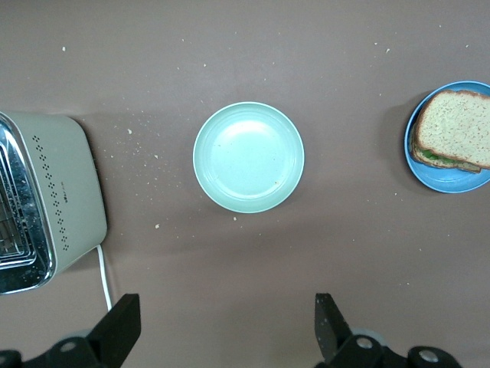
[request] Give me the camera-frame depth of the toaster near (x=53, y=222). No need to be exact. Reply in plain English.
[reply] The toaster near (x=53, y=222) lies at roughly 40 cm from the camera.
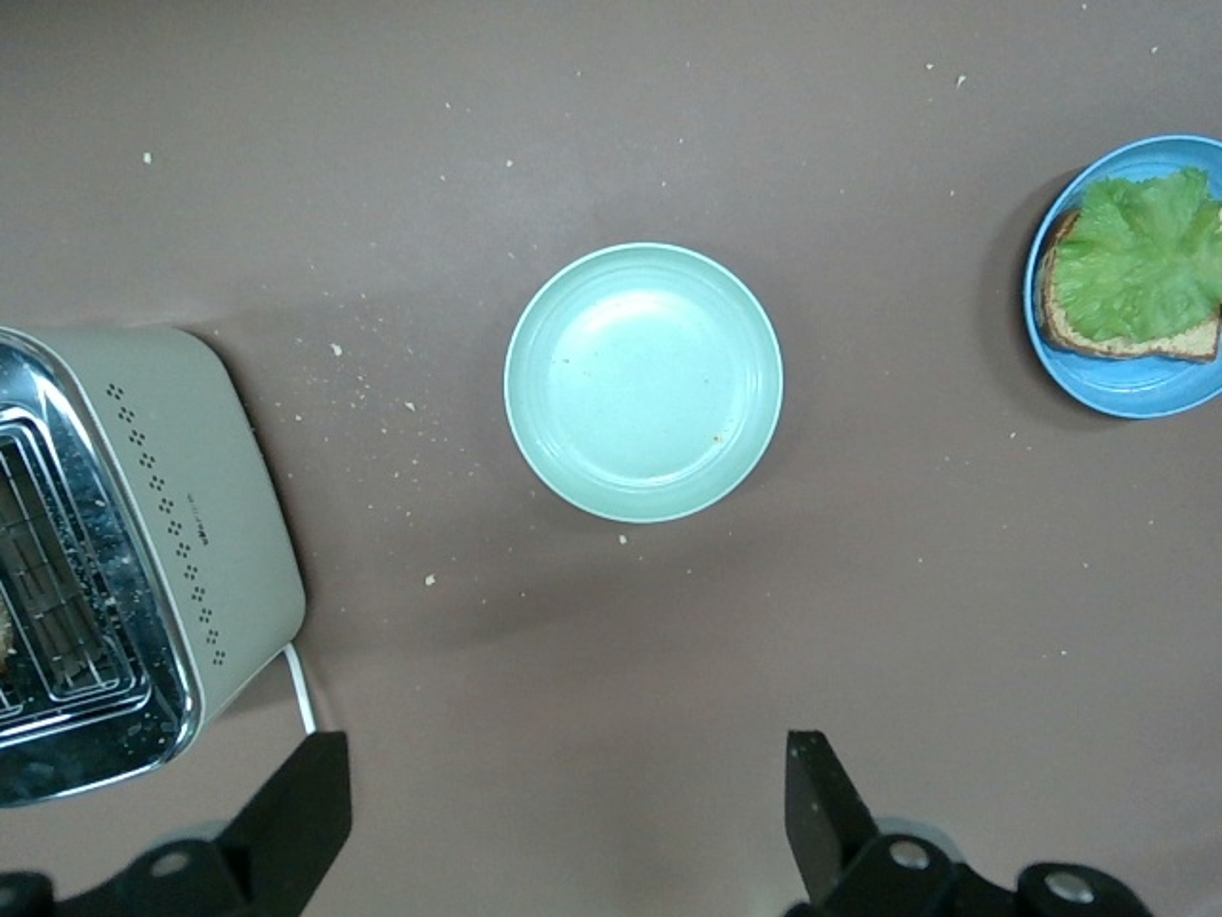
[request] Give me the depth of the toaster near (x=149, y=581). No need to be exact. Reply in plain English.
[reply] The toaster near (x=149, y=581) lies at roughly 38 cm from the camera.
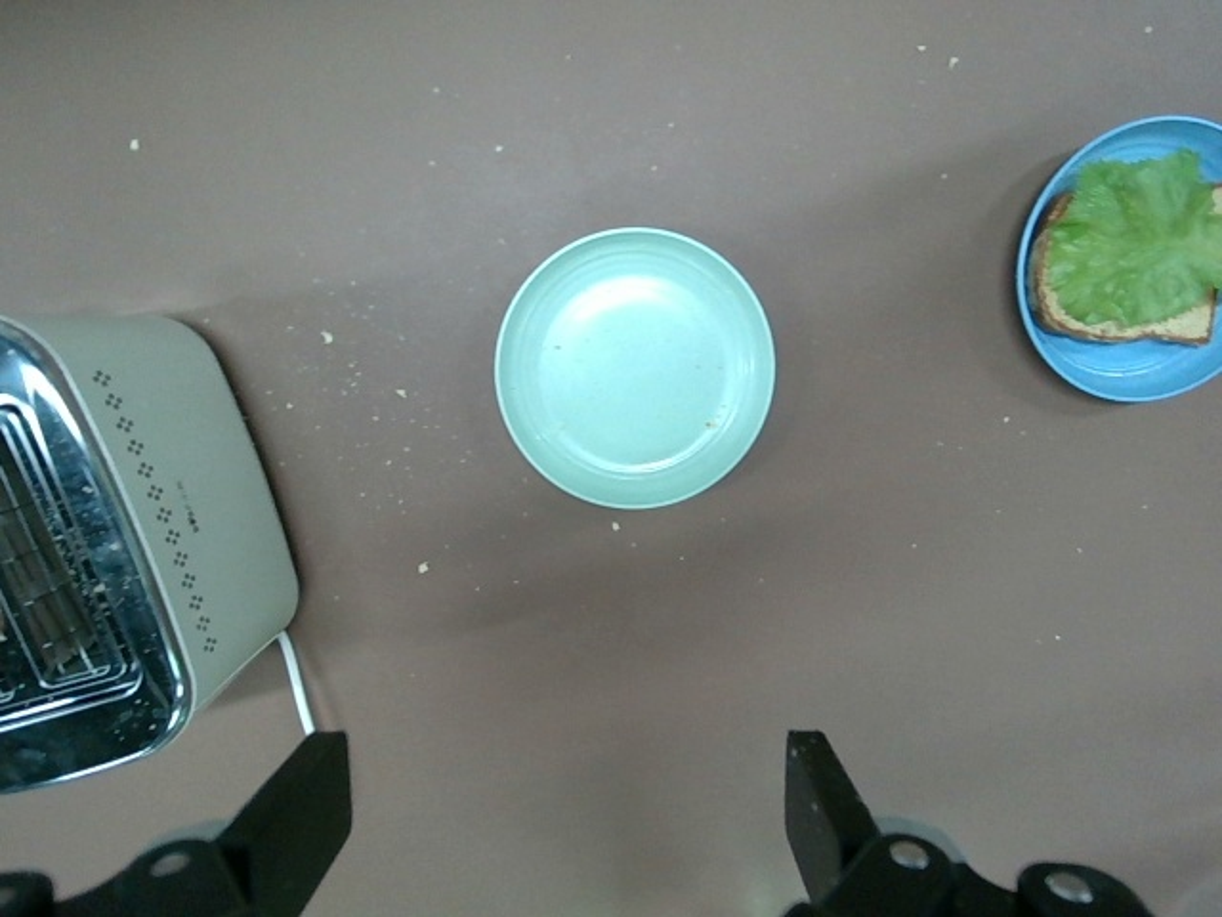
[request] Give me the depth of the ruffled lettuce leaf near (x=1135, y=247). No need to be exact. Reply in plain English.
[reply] The ruffled lettuce leaf near (x=1135, y=247) lies at roughly 51 cm from the camera.
